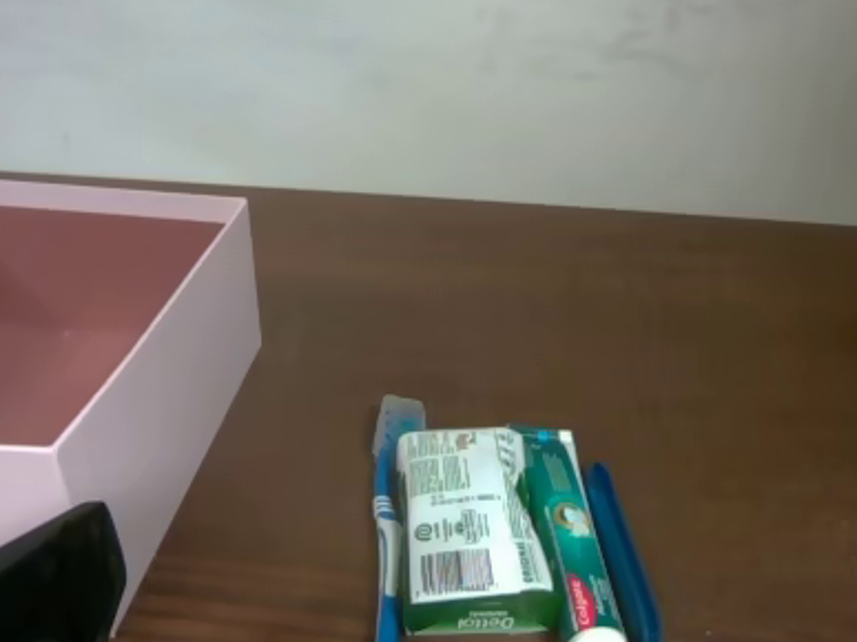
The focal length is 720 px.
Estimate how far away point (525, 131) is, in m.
0.598
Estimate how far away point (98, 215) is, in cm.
37.9
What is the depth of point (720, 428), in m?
0.380
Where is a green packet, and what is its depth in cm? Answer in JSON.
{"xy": [477, 578], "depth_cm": 25.4}
